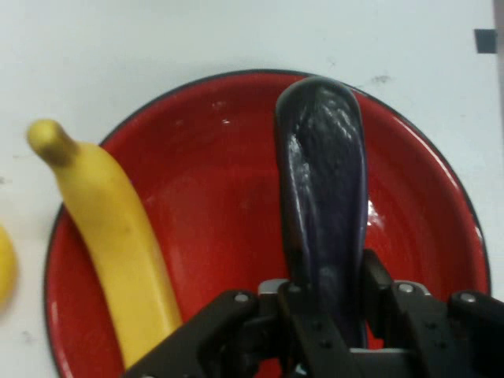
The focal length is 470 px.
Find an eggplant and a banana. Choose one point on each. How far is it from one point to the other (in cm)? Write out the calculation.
Eggplant: pixel (321, 197), depth ≈ 16.9 cm
Banana: pixel (118, 244), depth ≈ 25.3 cm
Difference across the image ≈ 9.9 cm
Depth difference = 25.3 - 16.9 = 8.4 cm
Distance = √(difference across the image² + depth difference²) = √(9.9² + 8.4²) = 13.0 cm
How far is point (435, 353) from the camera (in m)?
0.101
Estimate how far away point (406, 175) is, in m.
0.288
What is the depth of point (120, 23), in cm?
33.0
